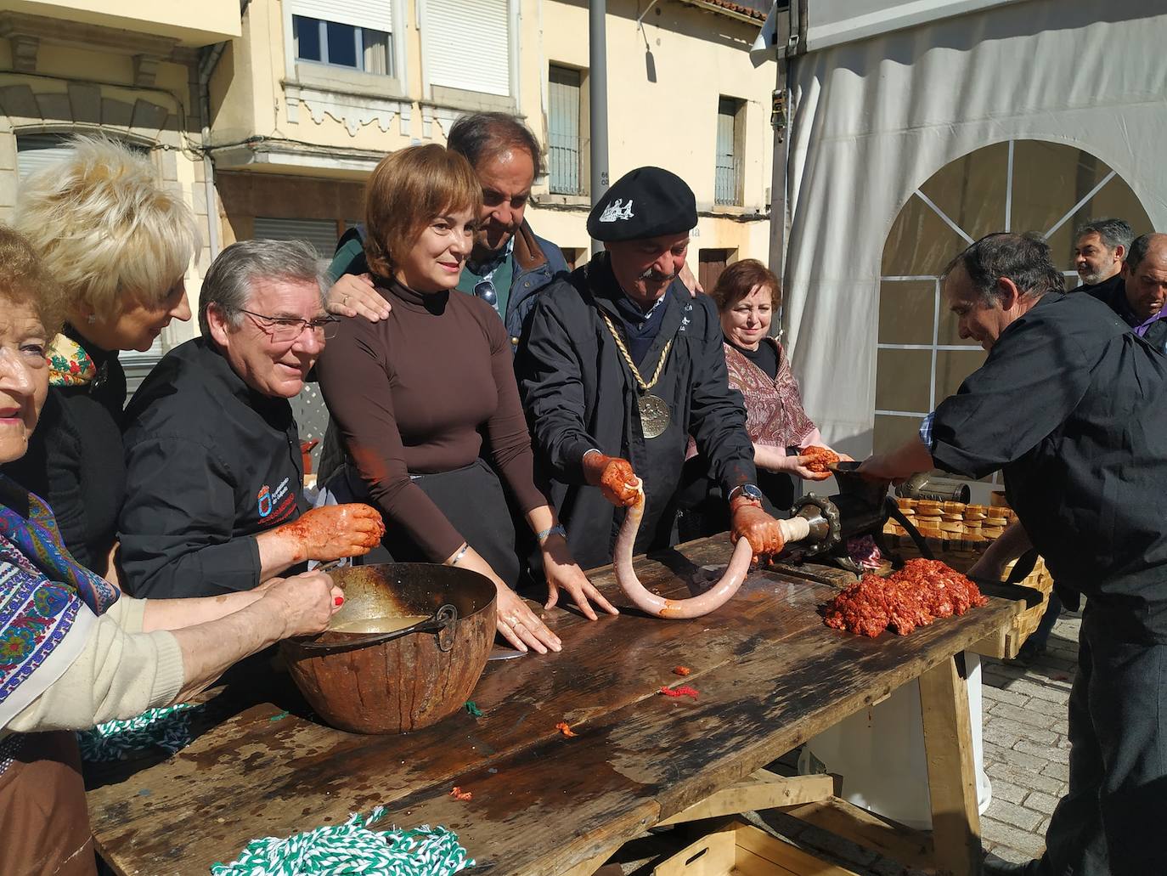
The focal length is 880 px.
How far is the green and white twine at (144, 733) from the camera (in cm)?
163.6
